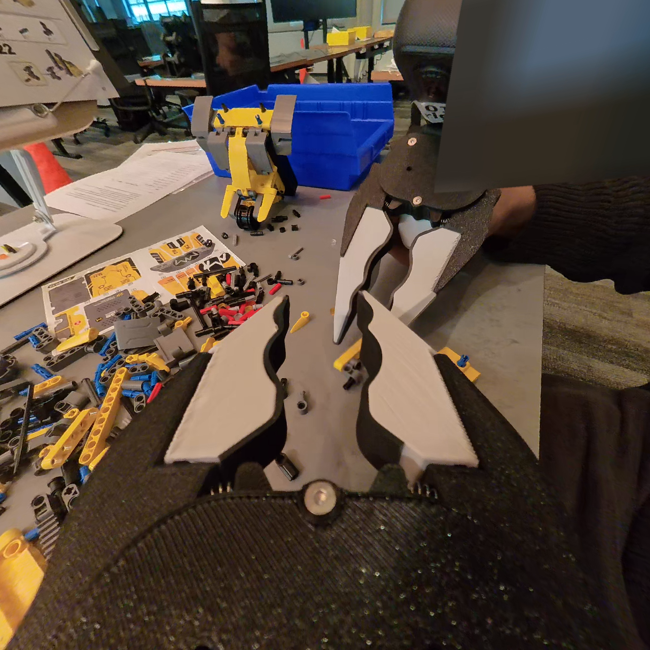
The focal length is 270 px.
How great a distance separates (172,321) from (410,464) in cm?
25.4

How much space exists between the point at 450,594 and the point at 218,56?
227.0 centimetres

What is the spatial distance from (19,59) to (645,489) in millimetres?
661

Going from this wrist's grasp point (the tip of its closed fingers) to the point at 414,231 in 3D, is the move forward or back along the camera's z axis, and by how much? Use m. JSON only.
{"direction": "forward", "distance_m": 0.056}

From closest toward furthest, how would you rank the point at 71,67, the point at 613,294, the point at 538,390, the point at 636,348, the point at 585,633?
the point at 585,633, the point at 538,390, the point at 71,67, the point at 636,348, the point at 613,294

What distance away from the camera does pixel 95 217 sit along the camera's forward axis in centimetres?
41.8

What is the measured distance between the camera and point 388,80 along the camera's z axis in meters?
1.30

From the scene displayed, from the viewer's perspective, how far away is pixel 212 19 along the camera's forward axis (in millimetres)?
1427

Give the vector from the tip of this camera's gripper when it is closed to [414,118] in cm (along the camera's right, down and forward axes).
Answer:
(8.2, -17.4, 9.7)

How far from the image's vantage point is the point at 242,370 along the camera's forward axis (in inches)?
3.42

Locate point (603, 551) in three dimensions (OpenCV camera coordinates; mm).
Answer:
(208, 168, 203)

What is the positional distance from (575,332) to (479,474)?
1443 millimetres

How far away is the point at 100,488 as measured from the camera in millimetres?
57

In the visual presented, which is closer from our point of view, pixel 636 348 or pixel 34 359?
pixel 34 359

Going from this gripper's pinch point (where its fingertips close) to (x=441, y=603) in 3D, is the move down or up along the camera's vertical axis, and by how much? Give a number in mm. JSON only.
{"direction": "down", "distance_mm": 55}

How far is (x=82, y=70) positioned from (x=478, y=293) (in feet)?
1.53

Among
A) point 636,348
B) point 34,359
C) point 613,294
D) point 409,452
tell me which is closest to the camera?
point 409,452

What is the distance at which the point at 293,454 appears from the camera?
17.3 centimetres

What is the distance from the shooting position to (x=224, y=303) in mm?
269

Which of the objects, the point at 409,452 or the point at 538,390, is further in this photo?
the point at 538,390

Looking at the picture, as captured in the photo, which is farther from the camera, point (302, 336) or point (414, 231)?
point (302, 336)

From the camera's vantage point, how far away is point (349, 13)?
414.7 cm

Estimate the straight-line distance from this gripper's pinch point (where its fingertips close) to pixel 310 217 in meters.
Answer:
0.27

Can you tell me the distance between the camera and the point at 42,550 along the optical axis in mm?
144

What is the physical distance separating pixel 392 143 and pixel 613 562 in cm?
34.1

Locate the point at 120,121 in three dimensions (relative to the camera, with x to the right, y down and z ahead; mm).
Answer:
(-2695, -2691, 3597)

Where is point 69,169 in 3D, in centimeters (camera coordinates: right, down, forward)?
(-275.5, -167.8, 294.1)
